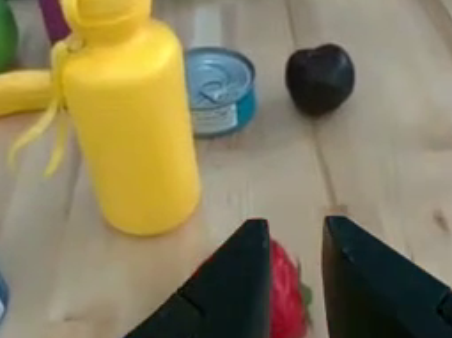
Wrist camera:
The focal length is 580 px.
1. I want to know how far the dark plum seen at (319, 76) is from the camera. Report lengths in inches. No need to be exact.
Approximately 18 in.
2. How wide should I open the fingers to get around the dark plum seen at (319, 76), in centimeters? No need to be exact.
Approximately 5 cm.
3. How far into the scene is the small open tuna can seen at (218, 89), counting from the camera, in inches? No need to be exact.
Approximately 18 in.
